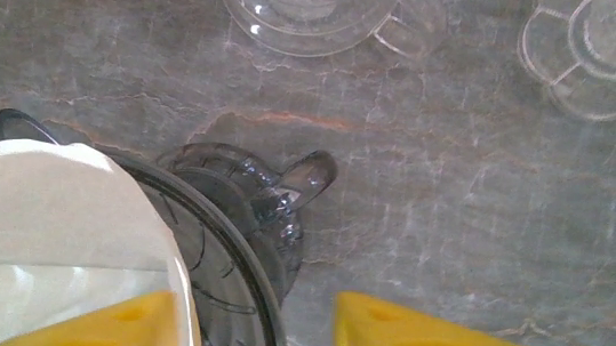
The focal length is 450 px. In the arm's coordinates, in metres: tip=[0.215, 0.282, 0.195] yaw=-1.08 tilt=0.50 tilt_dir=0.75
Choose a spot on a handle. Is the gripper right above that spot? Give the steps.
Handle: pixel (412, 33)
Where the gripper would land: (264, 293)
Offset right in the picture ≈ 0.069 m
Offset up in the picture ≈ 0.107 m
Picture right, in the arm's axes = (cos(yaw), sin(yaw)) = (cos(-1.08), sin(-1.08)) = (0.471, -0.882)
Picture up, in the arm's axes = (-sin(yaw), cos(yaw)) = (0.882, 0.471)
Move = offset right · picture right + offset up · picture up = 0.069 · (0.471, -0.882) + 0.107 · (0.882, 0.471) = (0.127, -0.010) m
Goal = tip + move = (0.215, 0.282) + (0.127, -0.010) = (0.342, 0.272) m
Distance to move = √(0.127² + (-0.010)²) = 0.127 m
Lined up (within 0.02 m)? 0.127 ≥ 0.02, so no
